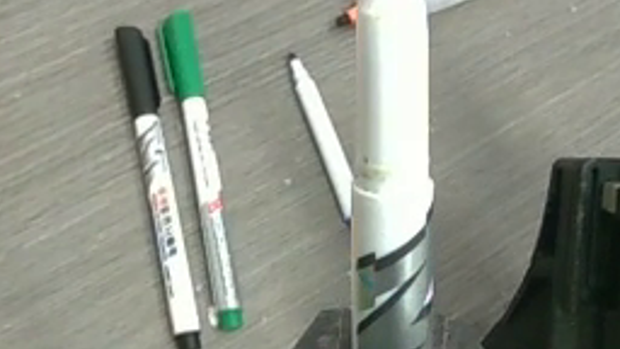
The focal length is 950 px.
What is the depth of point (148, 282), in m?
0.380
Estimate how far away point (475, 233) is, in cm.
44.3
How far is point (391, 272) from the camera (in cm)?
11.4
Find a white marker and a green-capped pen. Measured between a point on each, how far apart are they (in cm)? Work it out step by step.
White marker: at (136, 64), depth: about 39.8 cm
Green-capped pen: at (180, 47), depth: about 40.7 cm
Offset across the image: about 1.8 cm
Depth offset = 40.7 - 39.8 = 0.9 cm
Total distance = sqrt(offset across the image^2 + depth offset^2) = sqrt(1.8^2 + 0.9^2) = 2.0 cm
